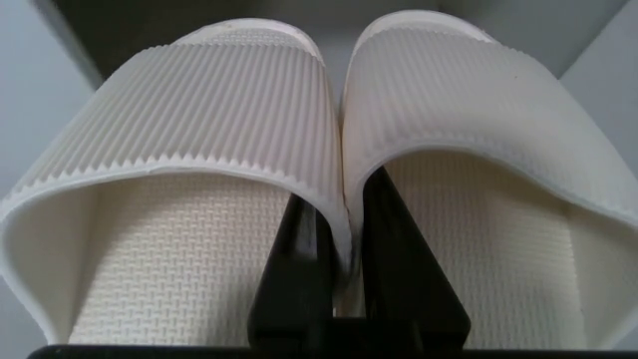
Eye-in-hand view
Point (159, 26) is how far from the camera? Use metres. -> ~0.311 m
